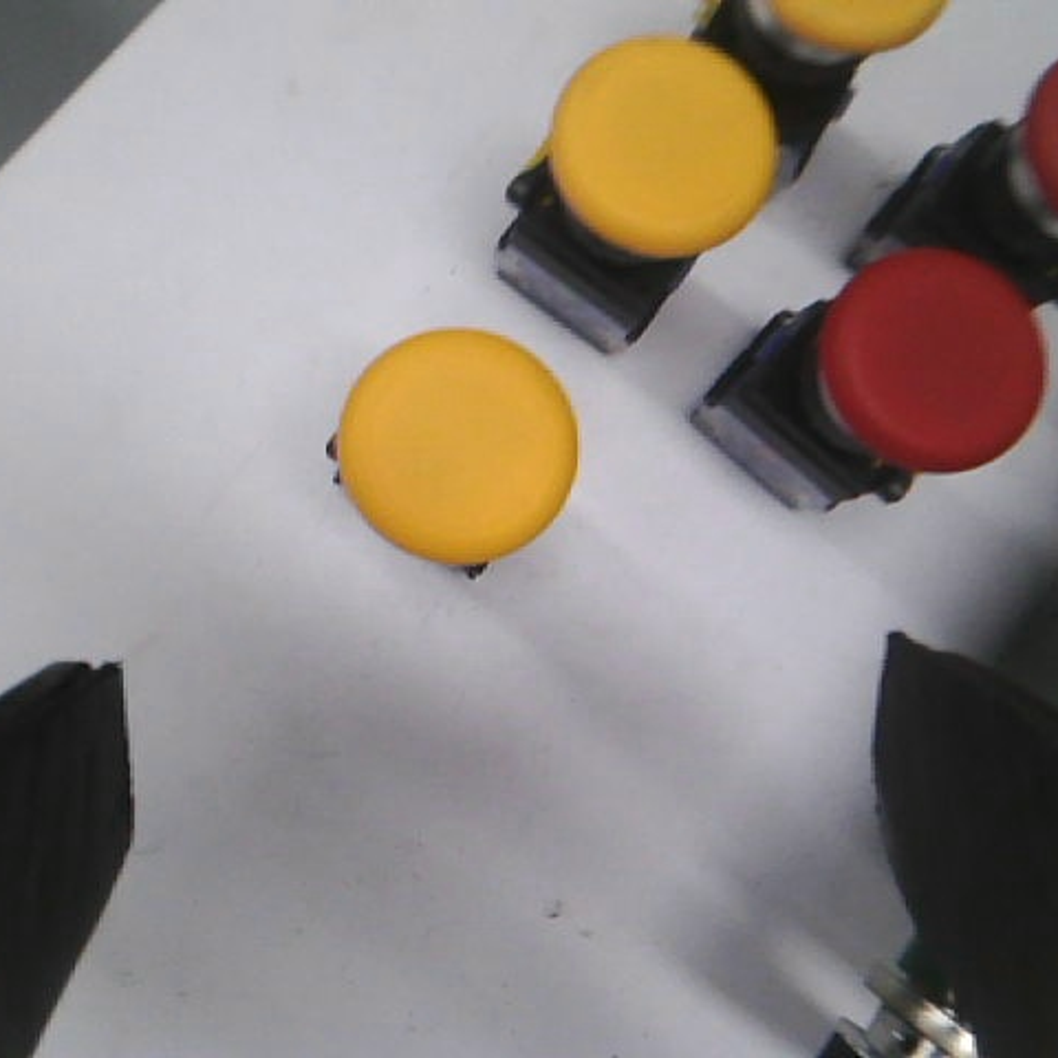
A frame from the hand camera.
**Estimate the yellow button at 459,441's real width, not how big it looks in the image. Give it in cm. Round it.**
approx. 4 cm

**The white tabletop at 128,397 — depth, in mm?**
approx. 243 mm

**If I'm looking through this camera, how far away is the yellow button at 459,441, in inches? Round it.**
approx. 7 in

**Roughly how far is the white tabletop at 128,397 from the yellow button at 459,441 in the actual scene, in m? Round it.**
approx. 0.10 m

